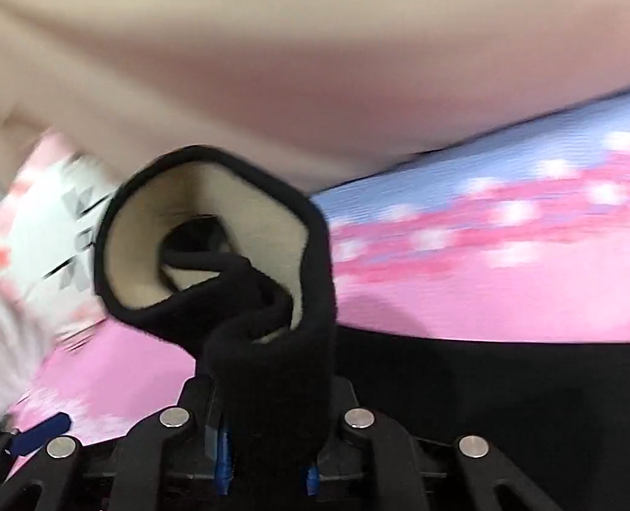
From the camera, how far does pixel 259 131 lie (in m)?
0.492

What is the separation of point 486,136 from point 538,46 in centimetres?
14.9

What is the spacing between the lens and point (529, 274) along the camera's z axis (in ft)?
0.862

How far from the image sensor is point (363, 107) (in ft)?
1.356

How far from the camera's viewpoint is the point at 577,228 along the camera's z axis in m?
0.263

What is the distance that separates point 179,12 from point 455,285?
38.5 cm

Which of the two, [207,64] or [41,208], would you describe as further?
[41,208]

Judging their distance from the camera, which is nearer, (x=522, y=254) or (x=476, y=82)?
(x=522, y=254)

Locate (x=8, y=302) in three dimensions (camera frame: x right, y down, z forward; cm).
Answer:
(-65.4, 10.7, 60.4)

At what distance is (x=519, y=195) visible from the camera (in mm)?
332

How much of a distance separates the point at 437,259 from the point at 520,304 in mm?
100

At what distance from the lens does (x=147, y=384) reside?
15.66 inches

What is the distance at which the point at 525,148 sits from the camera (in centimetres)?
37.2

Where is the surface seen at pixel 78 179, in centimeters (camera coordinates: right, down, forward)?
(-45.3, -14.7, 60.9)

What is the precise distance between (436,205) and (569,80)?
233mm

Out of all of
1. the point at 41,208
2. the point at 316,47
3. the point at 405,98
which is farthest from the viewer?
the point at 41,208

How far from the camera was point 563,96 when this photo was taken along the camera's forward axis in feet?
1.144
